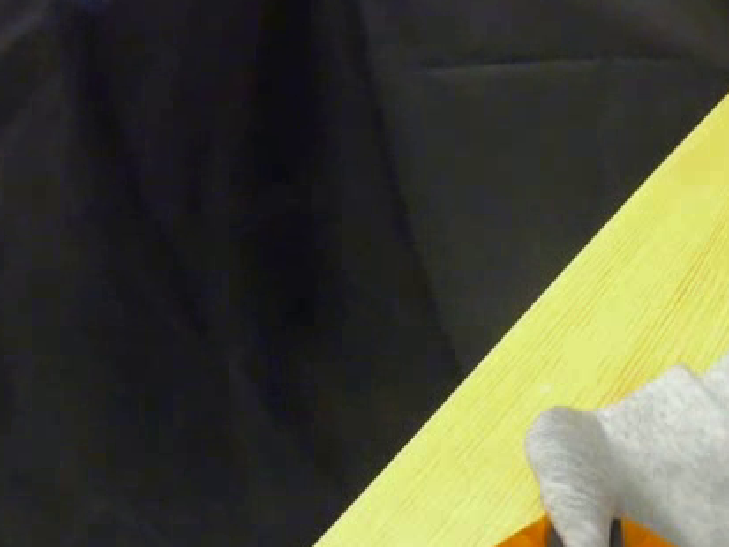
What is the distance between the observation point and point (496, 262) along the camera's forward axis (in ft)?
2.317

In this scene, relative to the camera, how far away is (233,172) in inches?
19.58

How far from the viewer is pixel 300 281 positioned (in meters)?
0.608

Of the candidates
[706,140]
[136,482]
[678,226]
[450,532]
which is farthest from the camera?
[136,482]

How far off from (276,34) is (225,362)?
34.4cm

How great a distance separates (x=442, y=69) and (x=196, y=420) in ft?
1.536

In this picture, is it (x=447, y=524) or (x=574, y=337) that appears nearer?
(x=447, y=524)

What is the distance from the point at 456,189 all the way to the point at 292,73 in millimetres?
258

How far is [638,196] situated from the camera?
34.3 cm

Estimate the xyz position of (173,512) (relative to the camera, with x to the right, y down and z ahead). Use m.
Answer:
(-0.223, 0.263, 0.522)

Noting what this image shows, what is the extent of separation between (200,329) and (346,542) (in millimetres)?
340

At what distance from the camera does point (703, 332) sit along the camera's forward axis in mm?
240

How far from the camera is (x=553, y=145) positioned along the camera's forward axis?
0.569 m

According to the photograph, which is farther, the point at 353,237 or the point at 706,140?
the point at 353,237

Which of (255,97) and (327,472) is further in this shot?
(327,472)

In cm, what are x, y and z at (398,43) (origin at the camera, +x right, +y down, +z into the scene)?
(1.7, -27.4, 56.0)

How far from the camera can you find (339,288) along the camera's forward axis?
663mm

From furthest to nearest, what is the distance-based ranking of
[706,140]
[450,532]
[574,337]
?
[706,140] > [574,337] > [450,532]

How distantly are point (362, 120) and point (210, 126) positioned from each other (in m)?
0.211

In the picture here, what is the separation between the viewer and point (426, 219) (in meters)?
0.708

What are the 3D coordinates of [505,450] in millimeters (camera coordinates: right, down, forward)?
(56, 86, 224)

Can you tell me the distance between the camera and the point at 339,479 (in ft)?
2.378

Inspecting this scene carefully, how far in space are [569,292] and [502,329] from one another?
1.697 feet
